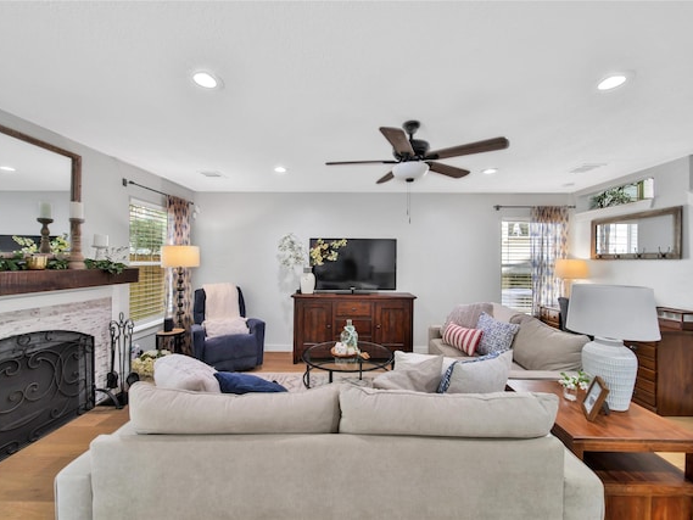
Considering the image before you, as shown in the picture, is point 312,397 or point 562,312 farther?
point 562,312

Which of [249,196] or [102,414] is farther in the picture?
[249,196]

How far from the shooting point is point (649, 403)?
9.41ft

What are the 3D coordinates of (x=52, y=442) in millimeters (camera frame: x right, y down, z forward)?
(-2313, 1445, 2431)

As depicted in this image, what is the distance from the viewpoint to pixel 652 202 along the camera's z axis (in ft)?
11.0

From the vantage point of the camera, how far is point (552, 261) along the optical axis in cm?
458

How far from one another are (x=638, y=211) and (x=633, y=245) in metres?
0.41

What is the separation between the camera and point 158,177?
4.07 metres

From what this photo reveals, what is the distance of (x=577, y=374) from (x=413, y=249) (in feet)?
9.90

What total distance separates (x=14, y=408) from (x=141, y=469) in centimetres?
211

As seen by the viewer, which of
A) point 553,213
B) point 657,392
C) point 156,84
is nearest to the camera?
point 156,84

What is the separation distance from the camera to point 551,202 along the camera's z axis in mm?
4692

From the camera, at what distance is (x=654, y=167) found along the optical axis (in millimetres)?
3319

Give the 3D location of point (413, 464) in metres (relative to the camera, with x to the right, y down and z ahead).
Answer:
(0.27, 0.81, 1.18)

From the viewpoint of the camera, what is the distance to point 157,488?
1.19m

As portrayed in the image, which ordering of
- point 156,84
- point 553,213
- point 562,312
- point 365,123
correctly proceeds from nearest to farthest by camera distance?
1. point 156,84
2. point 365,123
3. point 562,312
4. point 553,213

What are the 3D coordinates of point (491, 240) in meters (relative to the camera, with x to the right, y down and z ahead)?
(2.32, -0.31, 4.76)

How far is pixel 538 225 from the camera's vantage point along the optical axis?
4626 millimetres

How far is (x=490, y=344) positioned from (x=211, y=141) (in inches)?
130

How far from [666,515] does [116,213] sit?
4797 mm

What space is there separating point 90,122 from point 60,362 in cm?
207

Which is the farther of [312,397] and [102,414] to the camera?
[102,414]

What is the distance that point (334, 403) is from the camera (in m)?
1.30
